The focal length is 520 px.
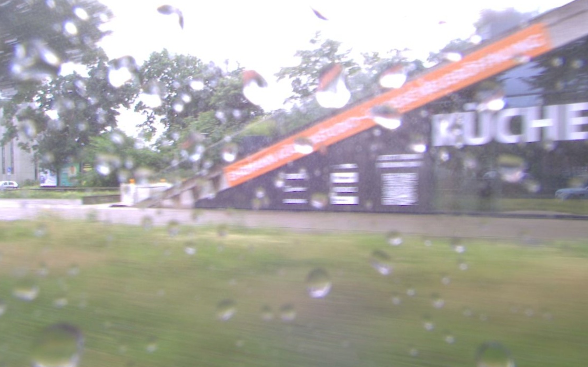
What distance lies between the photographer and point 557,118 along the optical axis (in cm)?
1414

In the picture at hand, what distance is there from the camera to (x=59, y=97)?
2288 inches

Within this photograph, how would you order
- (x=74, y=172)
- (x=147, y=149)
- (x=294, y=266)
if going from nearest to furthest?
1. (x=294, y=266)
2. (x=147, y=149)
3. (x=74, y=172)

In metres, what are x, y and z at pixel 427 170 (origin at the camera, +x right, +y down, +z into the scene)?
(4.15, -0.39, 16.23)

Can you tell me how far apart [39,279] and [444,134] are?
495 inches

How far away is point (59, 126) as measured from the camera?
5692 cm

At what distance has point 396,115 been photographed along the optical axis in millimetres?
16735

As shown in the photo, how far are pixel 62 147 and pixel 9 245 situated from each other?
171 feet

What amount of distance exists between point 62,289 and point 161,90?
74.9m

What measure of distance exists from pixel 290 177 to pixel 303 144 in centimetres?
129

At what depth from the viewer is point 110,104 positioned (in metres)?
58.0

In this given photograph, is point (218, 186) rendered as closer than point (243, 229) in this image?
No

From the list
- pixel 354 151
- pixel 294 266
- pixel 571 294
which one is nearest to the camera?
pixel 571 294

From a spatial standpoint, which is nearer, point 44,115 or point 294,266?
point 294,266

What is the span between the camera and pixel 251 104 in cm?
5519

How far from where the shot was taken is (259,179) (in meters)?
19.7

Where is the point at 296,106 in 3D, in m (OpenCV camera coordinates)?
(0.21, -7.43, 51.88)

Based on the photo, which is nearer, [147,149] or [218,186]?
[218,186]

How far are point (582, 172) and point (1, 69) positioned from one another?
1367 centimetres

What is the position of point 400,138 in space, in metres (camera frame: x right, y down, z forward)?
(3.40, -1.37, 16.66)

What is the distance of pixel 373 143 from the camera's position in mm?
17153

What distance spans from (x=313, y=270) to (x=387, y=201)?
34.2 feet

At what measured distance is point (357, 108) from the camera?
1744cm
